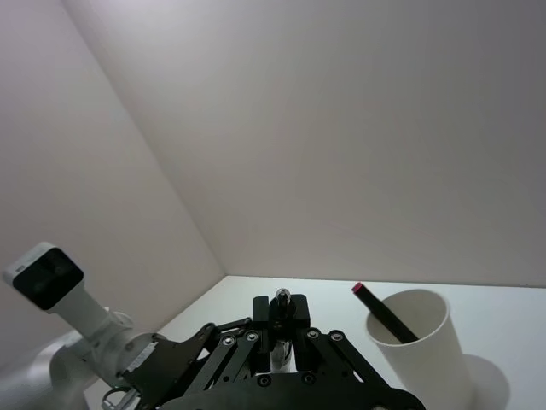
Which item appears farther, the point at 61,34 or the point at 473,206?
the point at 61,34

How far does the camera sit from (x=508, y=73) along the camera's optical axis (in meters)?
0.35

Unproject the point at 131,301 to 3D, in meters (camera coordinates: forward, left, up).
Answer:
(0.872, 0.362, -0.249)

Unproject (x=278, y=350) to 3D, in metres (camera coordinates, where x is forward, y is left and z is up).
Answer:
(0.160, -0.004, -0.069)

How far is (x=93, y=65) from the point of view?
83.4cm

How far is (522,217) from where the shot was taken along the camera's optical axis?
408 mm

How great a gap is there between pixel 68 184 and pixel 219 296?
0.47m

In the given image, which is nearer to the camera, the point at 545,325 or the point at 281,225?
the point at 545,325

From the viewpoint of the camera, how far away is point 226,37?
1.875ft

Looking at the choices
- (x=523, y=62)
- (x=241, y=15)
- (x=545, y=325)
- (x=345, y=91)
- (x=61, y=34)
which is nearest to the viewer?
(x=523, y=62)

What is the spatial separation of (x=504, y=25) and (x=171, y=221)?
837 mm

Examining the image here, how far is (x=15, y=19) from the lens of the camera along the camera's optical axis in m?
0.73

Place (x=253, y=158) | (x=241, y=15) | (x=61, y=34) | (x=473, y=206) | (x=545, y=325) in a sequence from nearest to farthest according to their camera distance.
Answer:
(x=545, y=325)
(x=473, y=206)
(x=241, y=15)
(x=253, y=158)
(x=61, y=34)

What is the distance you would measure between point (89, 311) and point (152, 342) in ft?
0.21

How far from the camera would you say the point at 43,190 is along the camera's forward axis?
29.42 inches

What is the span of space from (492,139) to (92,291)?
0.86 meters

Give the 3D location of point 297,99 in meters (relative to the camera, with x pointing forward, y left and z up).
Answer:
(0.551, -0.044, 0.174)

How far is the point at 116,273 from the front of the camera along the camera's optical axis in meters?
0.85

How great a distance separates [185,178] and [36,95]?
380mm

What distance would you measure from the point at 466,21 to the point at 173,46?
1.714ft

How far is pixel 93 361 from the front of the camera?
0.35 metres

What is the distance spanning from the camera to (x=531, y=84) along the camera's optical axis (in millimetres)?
341

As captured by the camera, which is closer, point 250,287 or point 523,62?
point 523,62
